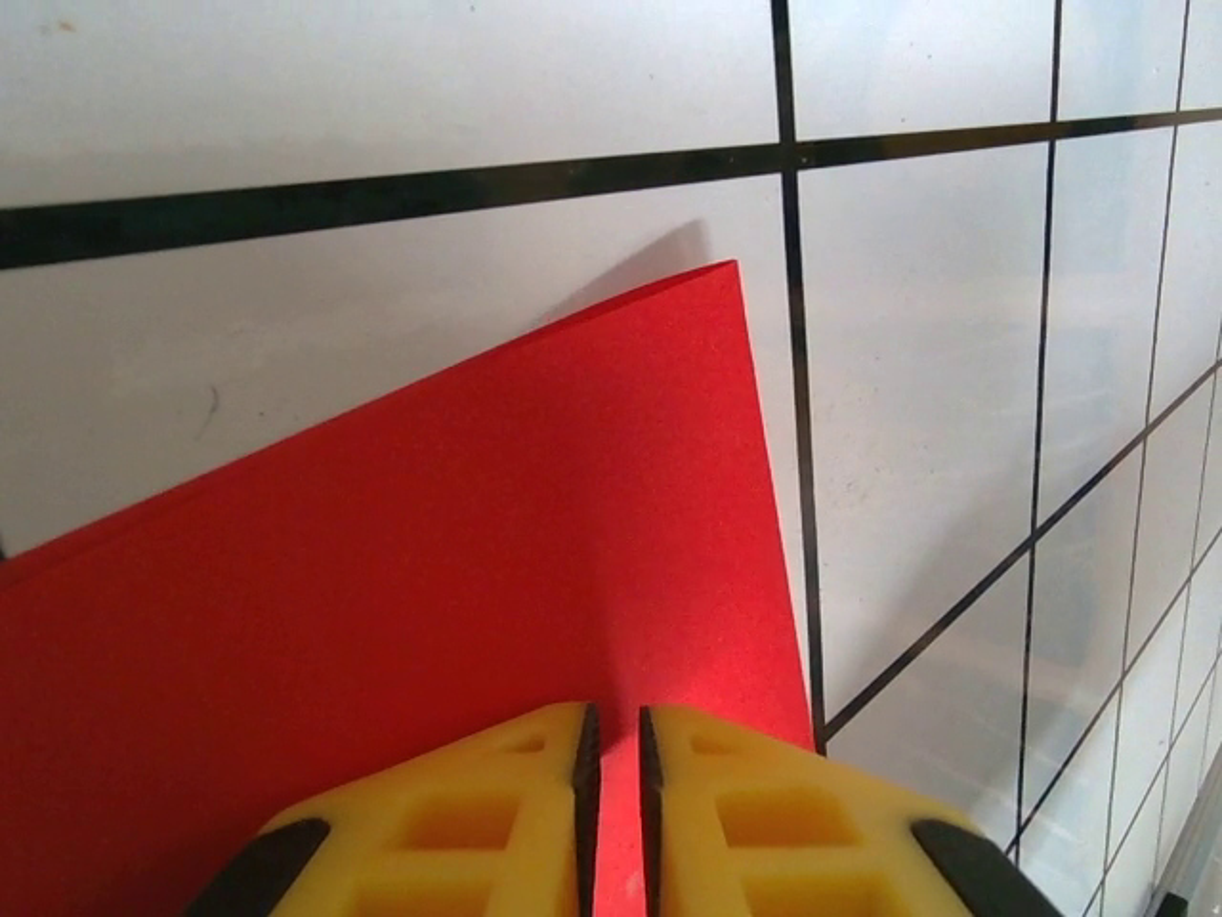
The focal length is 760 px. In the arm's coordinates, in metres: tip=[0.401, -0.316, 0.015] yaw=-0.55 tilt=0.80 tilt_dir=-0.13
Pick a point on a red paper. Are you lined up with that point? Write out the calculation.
Red paper: at (537, 526)
Going straight down, the gripper lands at: (599, 727)
Gap right in the image: about -0.010 m
Gap up in the image: about 0.028 m
Image right, in the arm's axes = (cos(yaw), sin(yaw)) = (cos(-0.55), sin(-0.55)) = (0.853, -0.523)
Image up, in the arm's axes = (-sin(yaw), cos(yaw)) = (0.523, 0.853)
Move = gap right * image right + gap up * image up = -0.010 * (0.853, -0.523) + 0.028 * (0.523, 0.853) = (0.006, 0.029) m
Goal = tip + move = (0.401, -0.316) + (0.006, 0.029) = (0.407, -0.287) m
Distance to move = sqrt(0.006^2 + 0.029^2) = 0.030 m
Lined up (within 0.02 m)? 0.030 >= 0.02, so no
